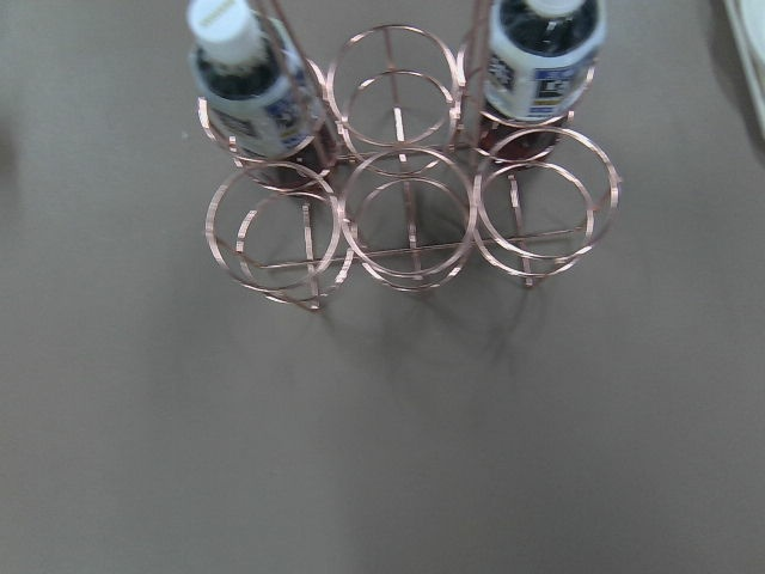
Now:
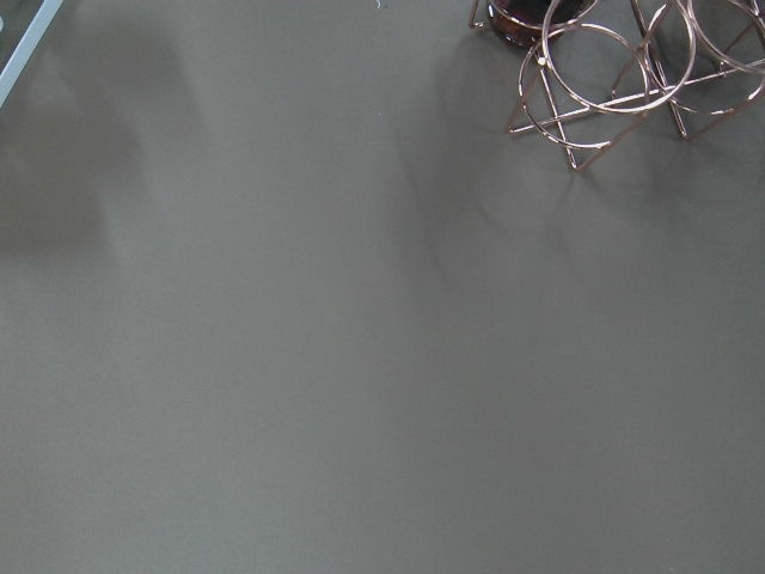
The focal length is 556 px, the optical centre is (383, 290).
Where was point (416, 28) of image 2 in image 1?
[214, 160]
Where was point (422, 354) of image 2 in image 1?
[146, 449]
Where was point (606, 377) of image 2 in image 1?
[298, 505]
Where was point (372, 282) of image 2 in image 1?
[121, 376]
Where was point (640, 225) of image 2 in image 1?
[363, 370]
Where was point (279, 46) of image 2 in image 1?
[100, 157]
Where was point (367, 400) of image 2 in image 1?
[91, 479]
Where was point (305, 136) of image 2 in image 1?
[100, 238]
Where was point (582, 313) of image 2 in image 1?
[291, 442]
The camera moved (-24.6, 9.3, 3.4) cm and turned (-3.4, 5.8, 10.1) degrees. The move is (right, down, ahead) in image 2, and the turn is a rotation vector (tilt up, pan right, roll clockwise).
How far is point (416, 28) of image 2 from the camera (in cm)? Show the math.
Same point in image 1: (214, 160)
Lens distortion: small
Without the rotation = (214, 160) rotated by (3.4, -5.8, -10.1) degrees = (123, 158)
Parallax in x = 123 − 416 = -293 px
Pixels from centre = 123 − 383 = -260 px
Depth = (focal length × move right − pixels from centre × move ahead) ÷ parallax = (556 × (-24.6) − (-260) × 3.4) ÷ (-293) = (-13677.6 − (-884)) ÷ (-293) = -12793.6 ÷ (-293) = 43.7 cm
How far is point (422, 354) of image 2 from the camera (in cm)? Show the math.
Same point in image 1: (146, 449)
Lens distortion: small
Without the rotation = (146, 449) rotated by (3.4, -5.8, -10.1) degrees = (112, 466)
Parallax in x = 112 − 422 = -310 px
Pixels from centre = 112 − 383 = -271 px
Depth = (focal length × move right − pixels from centre × move ahead) ÷ parallax = (556 × (-24.6) − (-271) × 3.4) ÷ (-310) = (-13677.6 − (-921.4)) ÷ (-310) = -12756.2 ÷ (-310) = 41.1 cm
